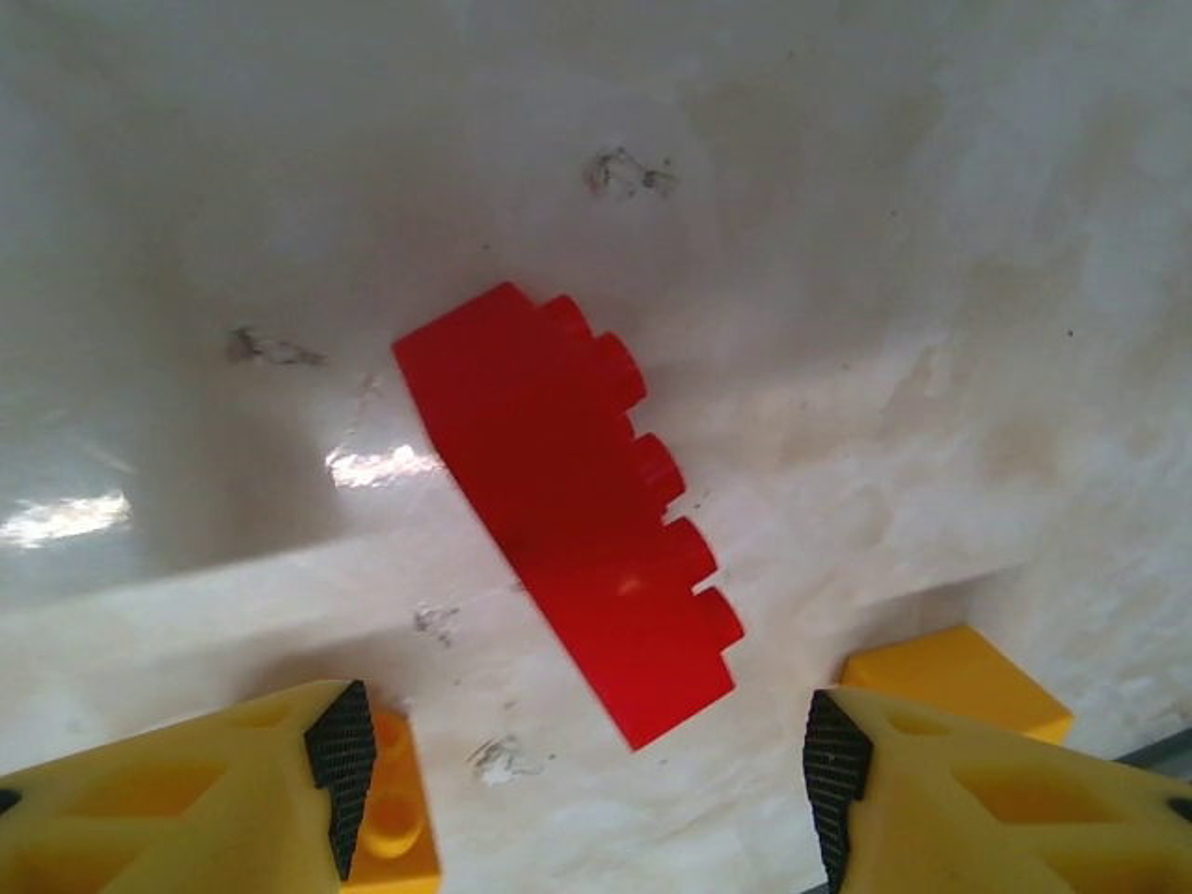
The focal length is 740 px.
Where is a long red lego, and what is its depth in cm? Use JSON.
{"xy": [570, 511], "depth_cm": 8.5}
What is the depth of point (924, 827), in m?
0.063
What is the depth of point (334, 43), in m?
0.082
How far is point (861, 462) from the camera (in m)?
0.145
